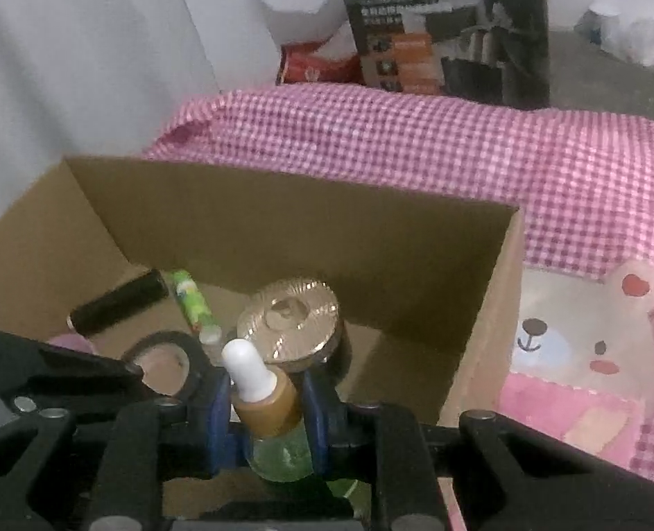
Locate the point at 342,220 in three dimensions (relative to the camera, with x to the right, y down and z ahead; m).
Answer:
(0.008, -0.022, 0.251)

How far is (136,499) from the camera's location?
0.201ft

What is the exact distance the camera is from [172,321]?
0.35 m

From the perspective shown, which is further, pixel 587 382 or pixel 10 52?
pixel 10 52

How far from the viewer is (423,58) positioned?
3.548 feet

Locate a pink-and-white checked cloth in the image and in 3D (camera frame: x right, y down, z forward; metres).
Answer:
(618, 206), at (0.200, -0.039, 0.313)

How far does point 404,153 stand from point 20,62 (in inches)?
43.41

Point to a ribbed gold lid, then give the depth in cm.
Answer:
(288, 320), 27.2 cm

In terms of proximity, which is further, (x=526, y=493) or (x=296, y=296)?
(x=296, y=296)

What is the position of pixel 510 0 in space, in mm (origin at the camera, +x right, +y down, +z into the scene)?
(383, -524, 898)

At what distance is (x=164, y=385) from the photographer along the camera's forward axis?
11.85 inches

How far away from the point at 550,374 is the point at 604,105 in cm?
119.8

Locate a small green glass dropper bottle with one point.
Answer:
(282, 448)

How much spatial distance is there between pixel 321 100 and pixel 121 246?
219 millimetres

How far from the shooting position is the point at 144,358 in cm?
31.7

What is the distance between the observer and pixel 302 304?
0.904 feet

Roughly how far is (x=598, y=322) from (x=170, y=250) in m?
0.28

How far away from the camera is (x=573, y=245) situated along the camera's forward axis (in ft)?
1.01

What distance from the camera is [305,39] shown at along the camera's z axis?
4.942ft

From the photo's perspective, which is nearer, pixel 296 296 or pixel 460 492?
pixel 460 492
